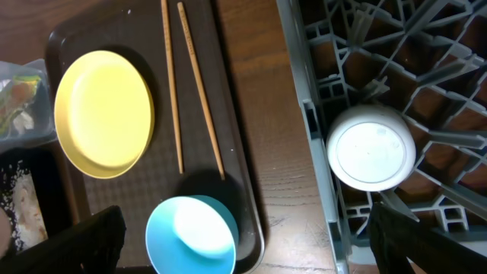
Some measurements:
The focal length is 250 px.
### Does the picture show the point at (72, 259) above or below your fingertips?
below

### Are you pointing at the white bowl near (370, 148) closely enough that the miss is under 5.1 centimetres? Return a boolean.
false

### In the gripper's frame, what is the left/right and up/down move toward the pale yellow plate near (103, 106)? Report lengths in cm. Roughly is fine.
left by 21 centimetres and down by 4 centimetres

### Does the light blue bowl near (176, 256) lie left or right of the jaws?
left

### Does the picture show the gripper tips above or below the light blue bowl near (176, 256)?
above

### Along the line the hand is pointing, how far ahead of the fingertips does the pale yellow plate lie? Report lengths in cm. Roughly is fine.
about 28 centimetres

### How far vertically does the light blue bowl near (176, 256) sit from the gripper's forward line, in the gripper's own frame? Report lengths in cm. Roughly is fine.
down by 21 centimetres

